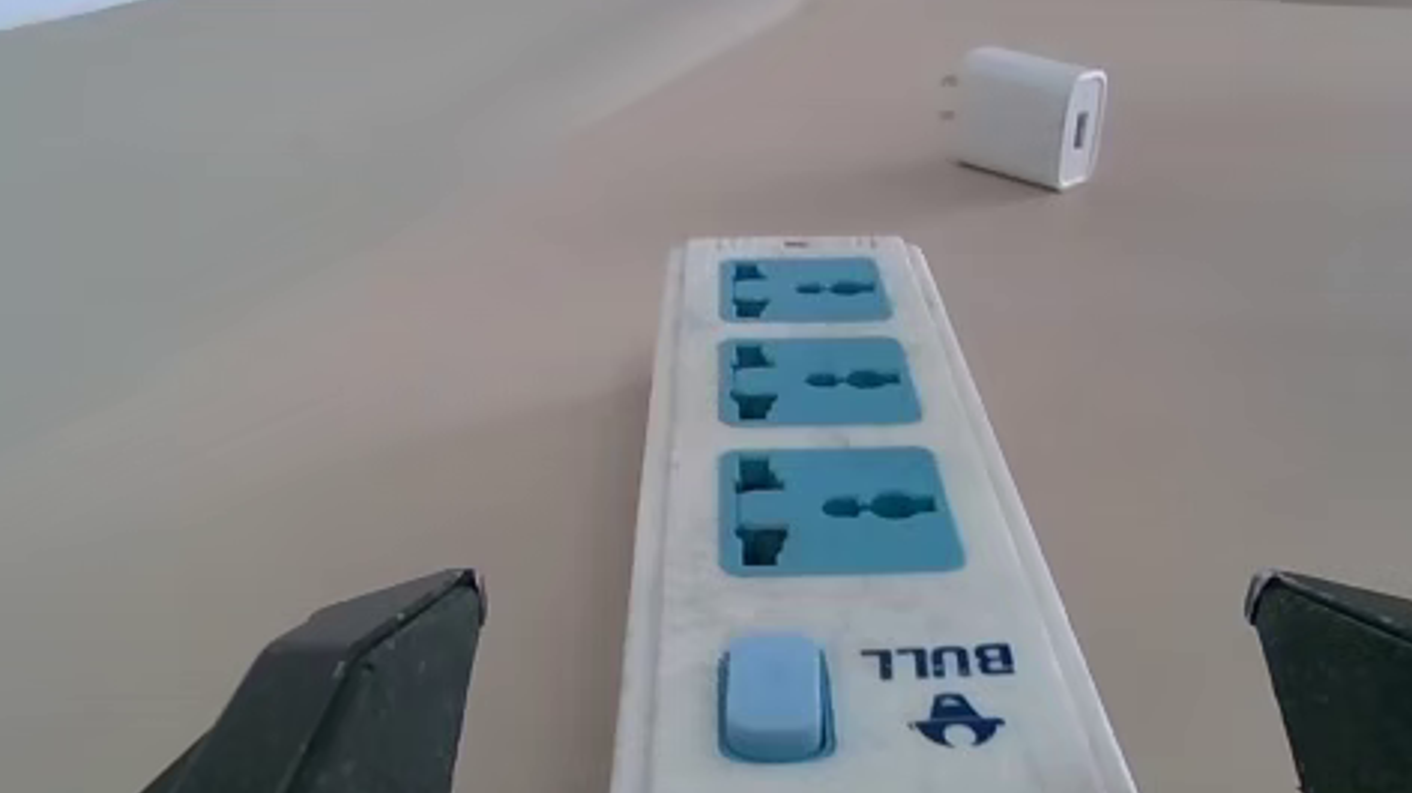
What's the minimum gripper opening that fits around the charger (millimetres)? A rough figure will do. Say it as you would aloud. Fifty millimetres
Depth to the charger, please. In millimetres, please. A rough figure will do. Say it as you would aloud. Three hundred seventy-nine millimetres
